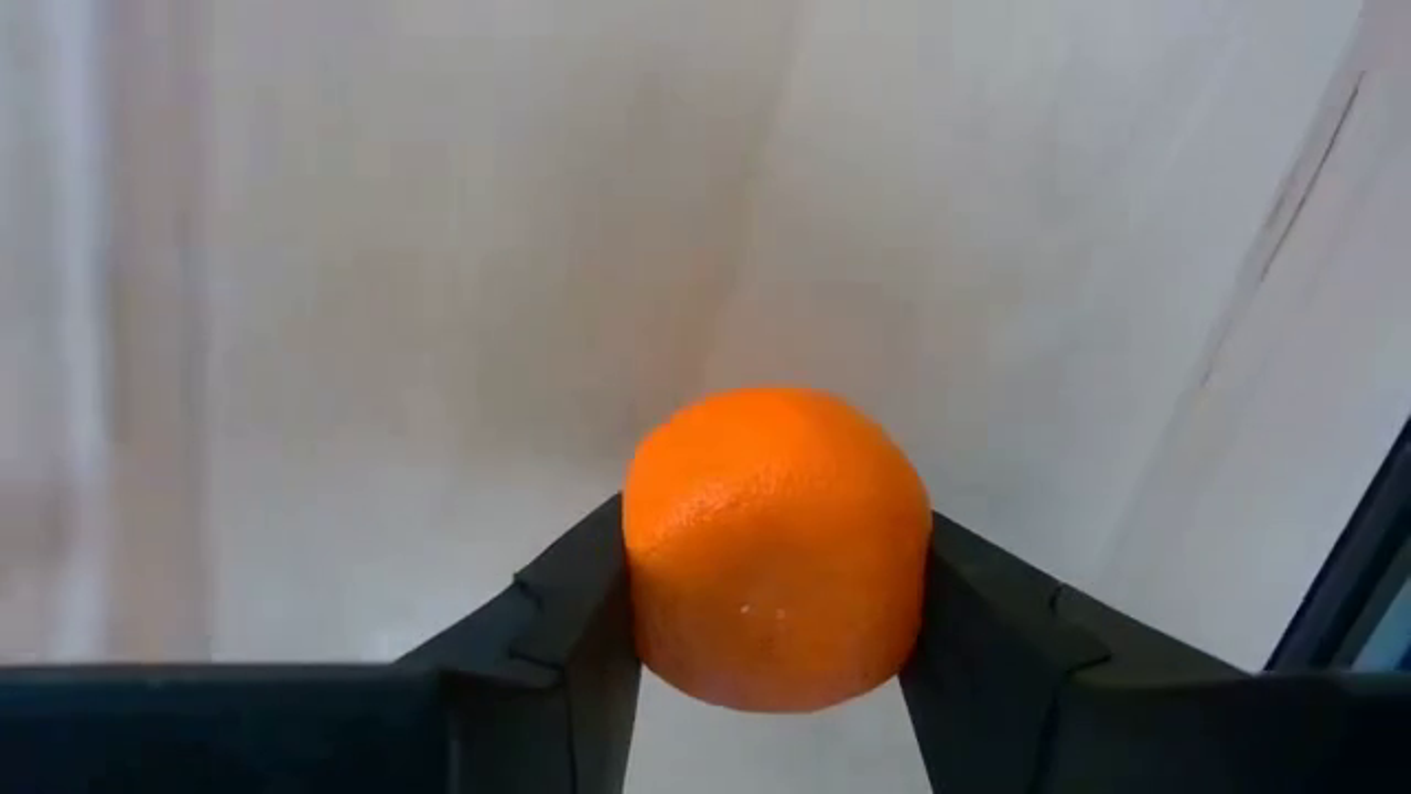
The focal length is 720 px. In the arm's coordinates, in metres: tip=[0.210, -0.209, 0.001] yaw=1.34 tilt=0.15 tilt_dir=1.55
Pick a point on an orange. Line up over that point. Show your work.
Orange: at (777, 548)
Going straight down, the gripper lands at: (776, 527)
Error right in the image ~ -0.006 m
Error up in the image ~ 0.012 m, after correcting for the viewing angle (in raw pixels, the point is below the landing spot)
Image right, in the arm's axes = (cos(yaw), sin(yaw)) = (cos(1.34), sin(1.34)) = (0.229, 0.973)
Image up, in the arm's axes = (-sin(yaw), cos(yaw)) = (-0.973, 0.229)
Move = error right * image right + error up * image up = -0.006 * (0.229, 0.973) + 0.012 * (-0.973, 0.229) = (-0.013, -0.003) m
Goal = tip + move = (0.210, -0.209) + (-0.013, -0.003) = (0.197, -0.212) m
Distance to move = sqrt((-0.013)**2 + (-0.003)**2) = 0.013 m
Lined up before the move (within 0.02 m)? 0.013 < 0.02, so yes
